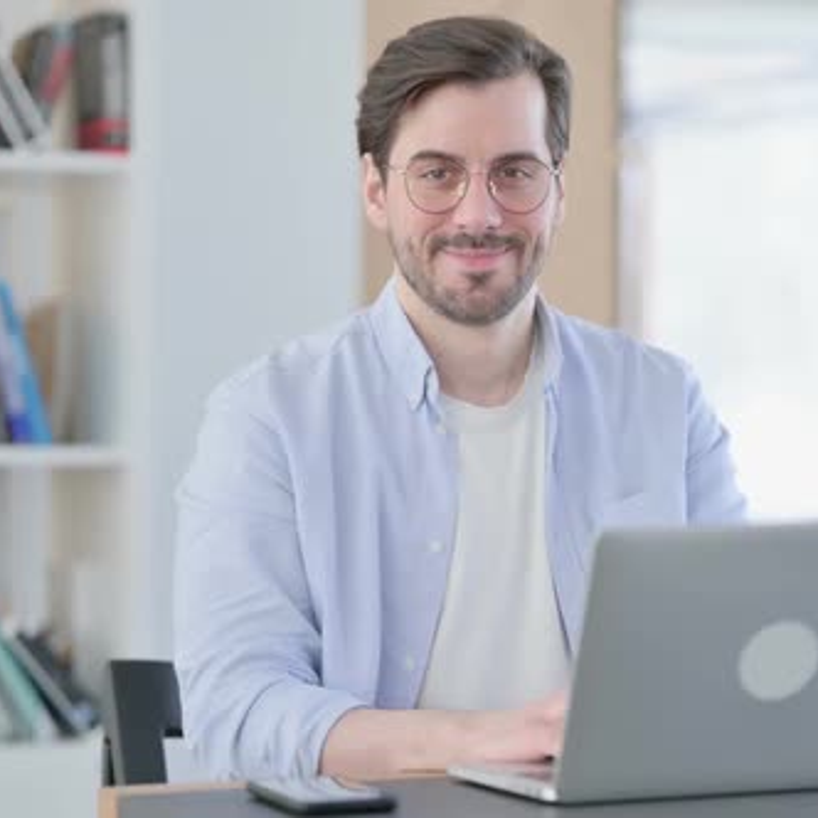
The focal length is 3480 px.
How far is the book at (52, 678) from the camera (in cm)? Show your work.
Opposite edges: (17, 633), (84, 733)
Real span ≈ 16.6 cm
Span in pixels = √((84 - 17)² + (733 - 633)²) = 120 px
Depth = focal length × real span / span in pixels = 3480 × 16.6 / 120 = 481.4 cm
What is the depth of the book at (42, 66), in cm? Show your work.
Opposite edges: (59, 21), (50, 124)
Real span ≈ 14.5 cm
Span in pixels = √((59 - 50)² + (124 - 21)²) = 103 px
Depth = focal length × real span / span in pixels = 3480 × 14.5 / 103 = 489.9 cm
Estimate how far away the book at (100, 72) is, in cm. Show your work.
Opposite edges: (101, 11), (100, 151)
Real span ≈ 19.4 cm
Span in pixels = √((101 - 100)² + (151 - 11)²) = 140 px
Depth = focal length × real span / span in pixels = 3480 × 19.4 / 140 = 482.2 cm
